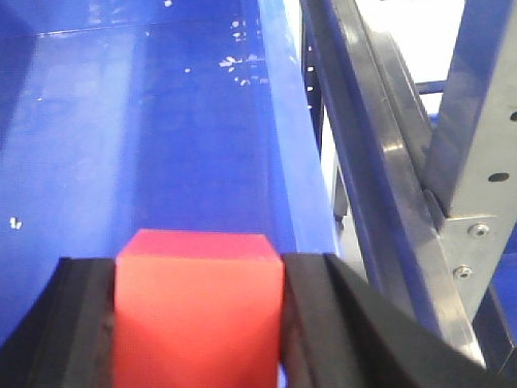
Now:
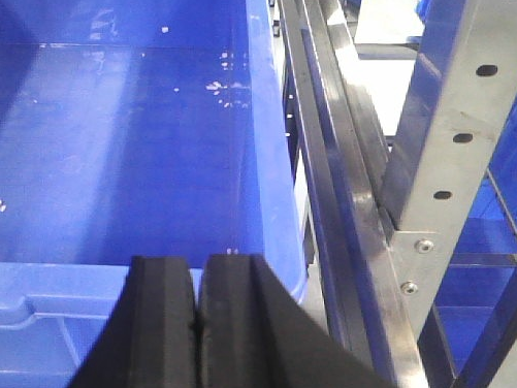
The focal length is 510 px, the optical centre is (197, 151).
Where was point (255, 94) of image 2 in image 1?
[276, 97]
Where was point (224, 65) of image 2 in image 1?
[236, 36]
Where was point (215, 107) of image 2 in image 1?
[231, 86]
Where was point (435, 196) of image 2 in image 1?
[491, 179]
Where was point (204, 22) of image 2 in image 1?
out of view
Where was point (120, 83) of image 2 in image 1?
[126, 69]
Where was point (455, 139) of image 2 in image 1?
[512, 118]
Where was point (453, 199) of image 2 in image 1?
[511, 181]
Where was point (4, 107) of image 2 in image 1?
[8, 111]
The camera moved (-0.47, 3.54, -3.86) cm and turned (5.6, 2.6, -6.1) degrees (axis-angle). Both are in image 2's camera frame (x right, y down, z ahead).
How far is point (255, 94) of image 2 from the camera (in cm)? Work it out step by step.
Match in image 1: (276, 97)
Lens distortion: small
With the camera's turn undone = (276, 97) rotated by (-5.6, -2.6, 6.1) degrees = (255, 155)
Disparity in y = 155 - 94 = 61 px
Pixels from centre = 155 - 151 = 4 px
Depth = (focal length * move down - pixels from centre * move ahead) / disparity = (510 * 3.54 - 4 * (-3.86)) / 61 = (1805.4 - (-15.44)) / 61 = 1820.84 / 61 = 29.8 cm
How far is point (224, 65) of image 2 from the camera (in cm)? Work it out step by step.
Match in image 1: (236, 36)
Lens distortion: small
With the camera's turn undone = (236, 36) rotated by (-5.6, -2.6, 6.1) degrees = (221, 91)
Disparity in y = 91 - 65 = 26 px
Pixels from centre = 91 - 151 = -60 px
Depth = (focal length * move down - pixels from centre * move ahead) / disparity = (510 * 3.54 - (-60) * (-3.86)) / 26 = (1805.4 - 231.6) / 26 = 1573.8 / 26 = 60.5 cm
